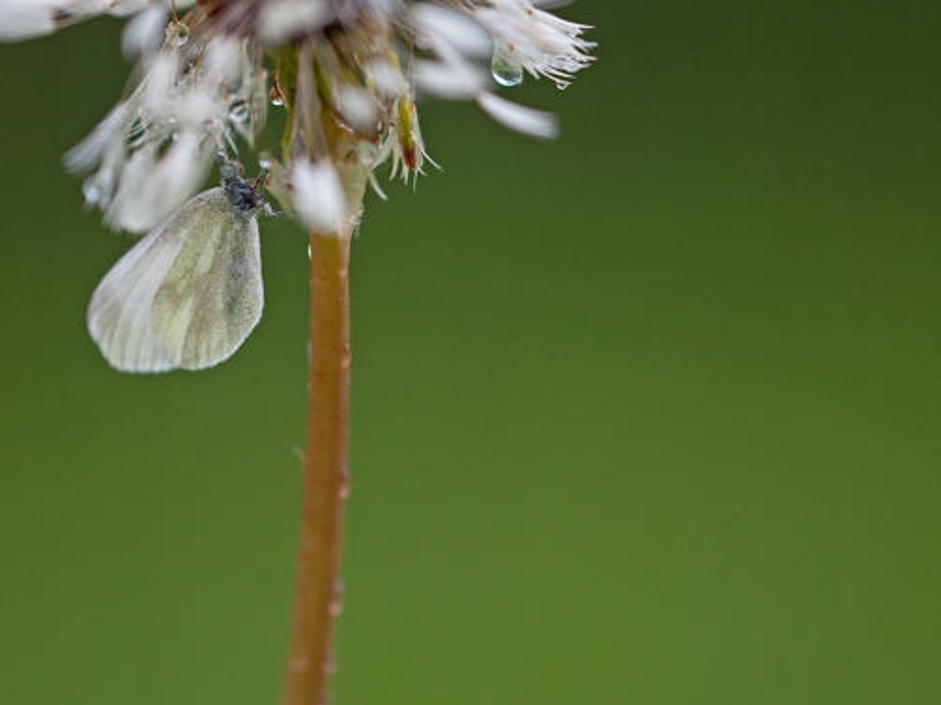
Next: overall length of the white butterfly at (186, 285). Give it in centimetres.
approximately 2.0 centimeters
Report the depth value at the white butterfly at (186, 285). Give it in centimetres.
approximately 16.8 centimeters
